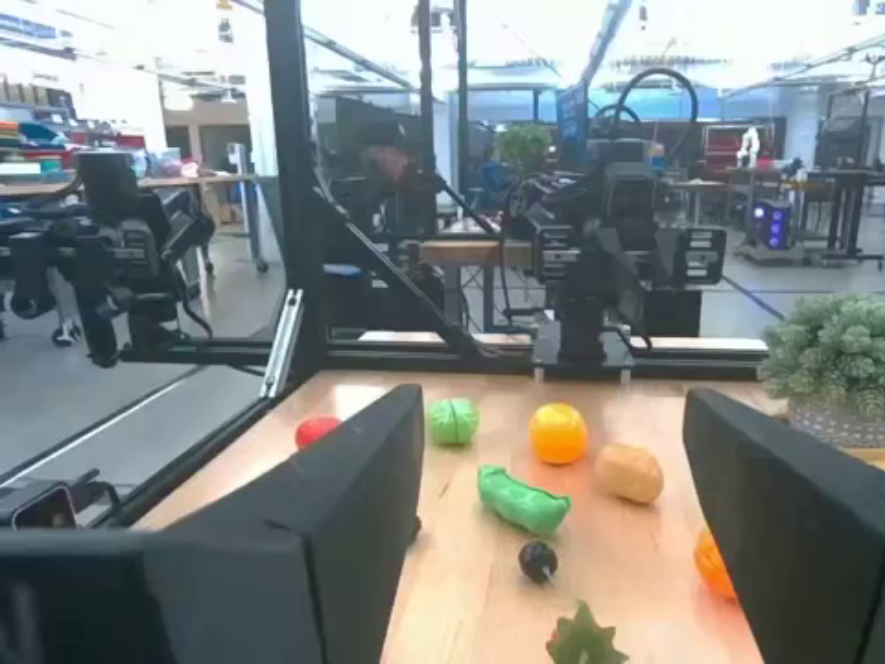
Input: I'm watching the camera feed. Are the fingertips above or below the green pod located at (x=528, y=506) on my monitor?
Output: above
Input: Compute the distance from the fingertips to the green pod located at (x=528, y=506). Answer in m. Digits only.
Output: 0.342
